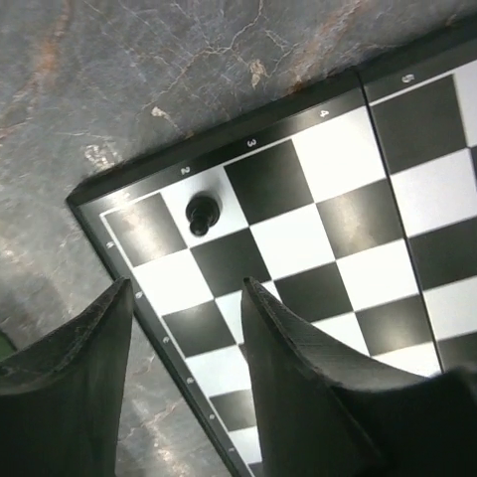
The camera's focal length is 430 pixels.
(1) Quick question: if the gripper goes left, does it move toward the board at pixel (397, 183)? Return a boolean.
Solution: False
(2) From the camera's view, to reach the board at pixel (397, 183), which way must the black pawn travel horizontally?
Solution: Right.
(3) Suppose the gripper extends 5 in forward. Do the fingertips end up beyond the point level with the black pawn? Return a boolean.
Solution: True
